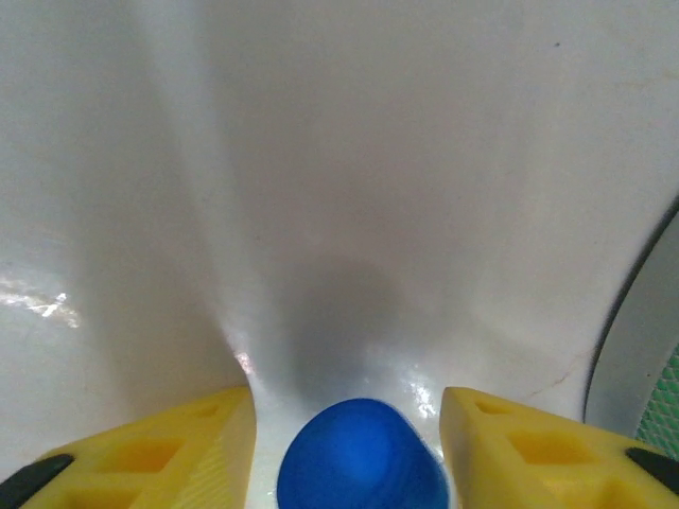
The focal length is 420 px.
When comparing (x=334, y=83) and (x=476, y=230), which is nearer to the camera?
(x=334, y=83)

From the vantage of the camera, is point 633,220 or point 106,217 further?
point 633,220

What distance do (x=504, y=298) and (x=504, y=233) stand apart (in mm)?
18

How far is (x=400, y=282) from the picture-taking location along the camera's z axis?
0.292ft

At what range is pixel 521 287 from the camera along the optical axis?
10.2 centimetres

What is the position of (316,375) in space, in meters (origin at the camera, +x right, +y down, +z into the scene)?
(-0.005, 0.027, 0.093)

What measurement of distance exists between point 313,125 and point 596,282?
88mm

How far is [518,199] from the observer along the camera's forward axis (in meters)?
0.089

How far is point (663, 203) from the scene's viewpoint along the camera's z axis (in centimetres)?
10.4

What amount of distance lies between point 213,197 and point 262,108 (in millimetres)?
16

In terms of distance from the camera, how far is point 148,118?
2.38 inches

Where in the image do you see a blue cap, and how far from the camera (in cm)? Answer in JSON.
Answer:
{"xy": [361, 467], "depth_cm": 7.2}

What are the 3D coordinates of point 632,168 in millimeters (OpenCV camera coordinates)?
(68, -20, 95)

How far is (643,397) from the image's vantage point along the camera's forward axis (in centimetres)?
11.2

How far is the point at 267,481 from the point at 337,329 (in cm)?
4.8

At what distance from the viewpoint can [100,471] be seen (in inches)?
2.39

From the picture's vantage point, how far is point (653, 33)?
0.265 ft

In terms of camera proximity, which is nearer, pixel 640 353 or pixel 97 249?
pixel 97 249
